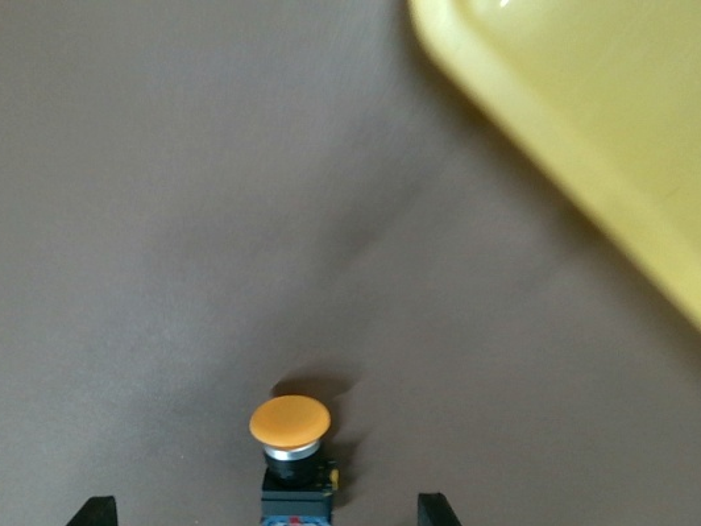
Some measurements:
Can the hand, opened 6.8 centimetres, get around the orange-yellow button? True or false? true
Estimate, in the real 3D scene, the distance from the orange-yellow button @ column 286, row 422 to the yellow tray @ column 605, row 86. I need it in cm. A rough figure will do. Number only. 20
